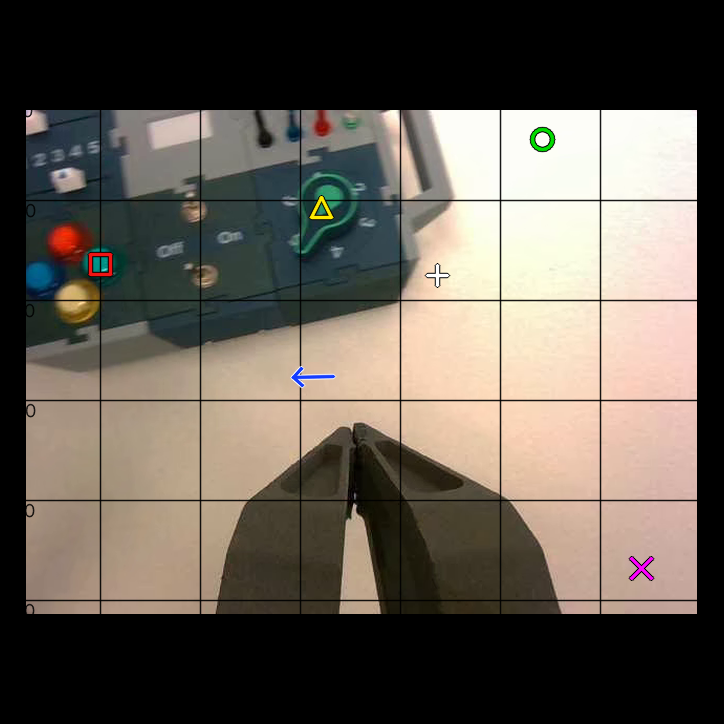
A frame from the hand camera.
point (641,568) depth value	39.1 centimeters
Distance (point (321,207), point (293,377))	15.7 centimeters
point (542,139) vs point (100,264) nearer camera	Point (100,264)
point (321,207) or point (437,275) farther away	Point (437,275)
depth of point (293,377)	40.5 centimeters
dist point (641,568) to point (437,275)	30.5 centimeters
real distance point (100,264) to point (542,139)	41.7 centimeters
